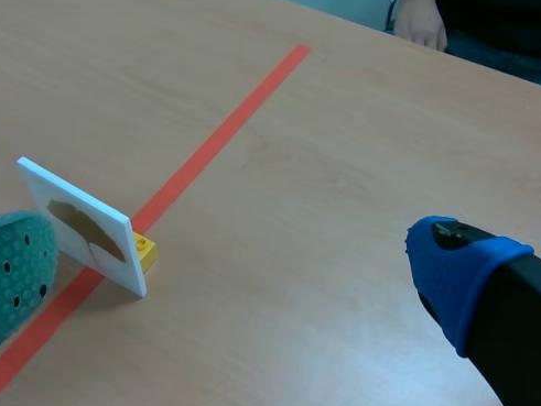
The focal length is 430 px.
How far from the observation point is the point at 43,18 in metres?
0.57

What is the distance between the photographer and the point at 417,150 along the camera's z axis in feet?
1.50

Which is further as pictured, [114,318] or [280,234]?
[280,234]

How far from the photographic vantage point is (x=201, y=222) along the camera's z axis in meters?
0.38

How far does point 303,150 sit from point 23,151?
27.8 centimetres

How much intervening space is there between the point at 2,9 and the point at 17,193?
335 mm

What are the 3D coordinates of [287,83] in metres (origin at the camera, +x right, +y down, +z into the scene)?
(0.019, -0.141, 0.515)

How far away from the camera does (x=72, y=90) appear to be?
48.4cm

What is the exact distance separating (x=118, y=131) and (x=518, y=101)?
0.47 metres

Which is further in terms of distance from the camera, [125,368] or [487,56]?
[487,56]

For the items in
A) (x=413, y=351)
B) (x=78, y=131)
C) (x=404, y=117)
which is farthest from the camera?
(x=404, y=117)

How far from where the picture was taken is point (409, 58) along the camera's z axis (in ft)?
1.84

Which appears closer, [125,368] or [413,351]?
[125,368]

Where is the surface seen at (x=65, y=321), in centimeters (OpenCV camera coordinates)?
(-15.4, 8.9, 31.8)

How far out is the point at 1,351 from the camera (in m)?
0.30

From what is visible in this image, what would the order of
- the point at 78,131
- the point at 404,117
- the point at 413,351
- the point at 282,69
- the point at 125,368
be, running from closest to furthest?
the point at 125,368 → the point at 413,351 → the point at 78,131 → the point at 404,117 → the point at 282,69

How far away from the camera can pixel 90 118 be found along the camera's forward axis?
1.502 feet

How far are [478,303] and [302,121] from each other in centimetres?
39.7

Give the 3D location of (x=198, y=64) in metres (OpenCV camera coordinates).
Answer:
(-0.086, -0.167, 0.527)

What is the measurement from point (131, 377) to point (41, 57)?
410 mm

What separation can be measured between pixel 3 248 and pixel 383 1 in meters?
1.13

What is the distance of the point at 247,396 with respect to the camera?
0.966 ft

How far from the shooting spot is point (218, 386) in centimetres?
29.7
